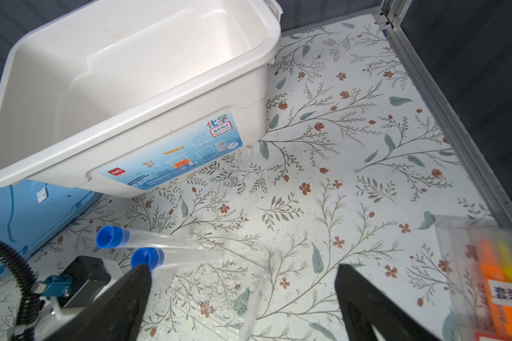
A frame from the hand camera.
| the blue-capped test tube located at (114, 237) vs the white bin located at (132, 85) nearest fingers | The blue-capped test tube. |
